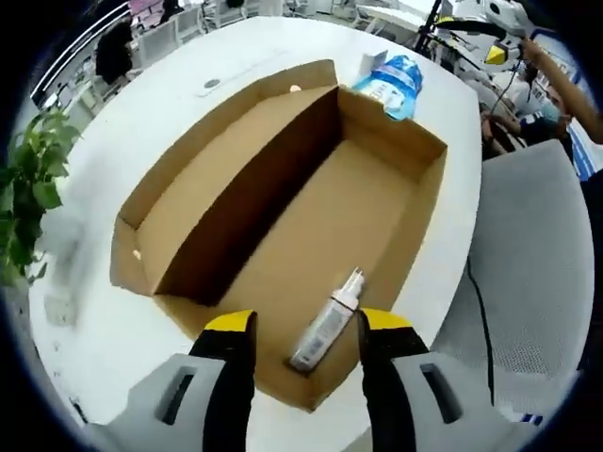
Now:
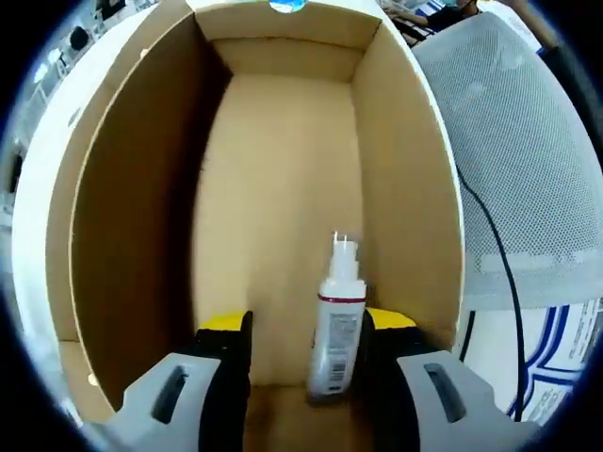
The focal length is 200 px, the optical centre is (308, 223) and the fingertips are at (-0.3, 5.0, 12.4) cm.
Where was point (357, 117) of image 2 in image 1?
[406, 209]
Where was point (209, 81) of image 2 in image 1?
[328, 135]
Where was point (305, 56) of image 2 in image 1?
[394, 152]
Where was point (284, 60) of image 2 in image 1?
[380, 148]
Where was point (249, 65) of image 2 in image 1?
[357, 139]
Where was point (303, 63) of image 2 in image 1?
[391, 156]
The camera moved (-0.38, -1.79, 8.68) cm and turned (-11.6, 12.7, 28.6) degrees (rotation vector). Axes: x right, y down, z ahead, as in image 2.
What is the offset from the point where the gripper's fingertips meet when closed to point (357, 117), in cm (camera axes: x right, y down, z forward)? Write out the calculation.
In image 1: (406, 209)
Lens distortion: too large to triangulate
Estimated depth ≈ 15.3 cm
Right of the camera ≈ 4.3 cm
Down from the camera ≈ -9.3 cm
Offset = (right, down, depth) - fingertips = (4.3, -9.3, 15.3) - (-0.3, 5.0, 12.4) = (4.6, -14.3, 2.9) cm
Between the fingers? no
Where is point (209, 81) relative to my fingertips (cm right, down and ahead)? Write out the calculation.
In image 1: (328, 135)
Lens distortion: too large to triangulate
Estimated depth ≈ 13.5 cm
Right of the camera ≈ -9.4 cm
Down from the camera ≈ -13.5 cm
Offset = (right, down, depth) - fingertips = (-9.4, -13.5, 13.5) - (-0.3, 5.0, 12.4) = (-9.1, -18.5, 1.1) cm
Between the fingers? no
